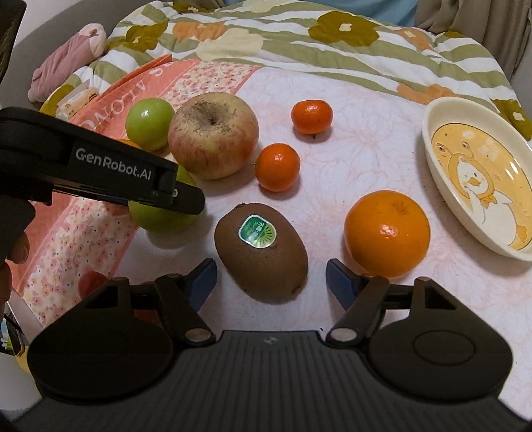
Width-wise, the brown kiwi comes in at 1.9 in.
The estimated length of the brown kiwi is 2.6 in.
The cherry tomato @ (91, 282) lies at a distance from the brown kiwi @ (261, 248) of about 5.3 in.
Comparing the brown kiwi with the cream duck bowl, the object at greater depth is the cream duck bowl.
